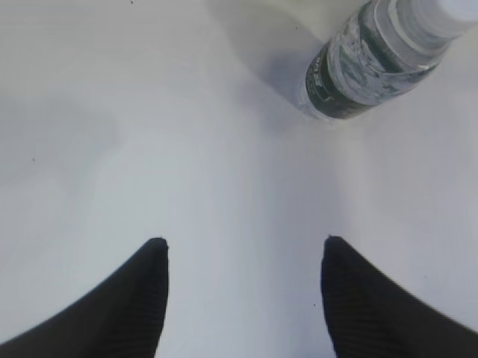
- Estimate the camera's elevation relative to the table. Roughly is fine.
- 31 cm
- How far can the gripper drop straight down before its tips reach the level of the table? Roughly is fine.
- 19 cm
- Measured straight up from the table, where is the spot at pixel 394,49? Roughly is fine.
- 13 cm
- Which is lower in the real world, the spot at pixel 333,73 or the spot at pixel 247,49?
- the spot at pixel 247,49
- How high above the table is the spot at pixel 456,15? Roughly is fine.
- 17 cm
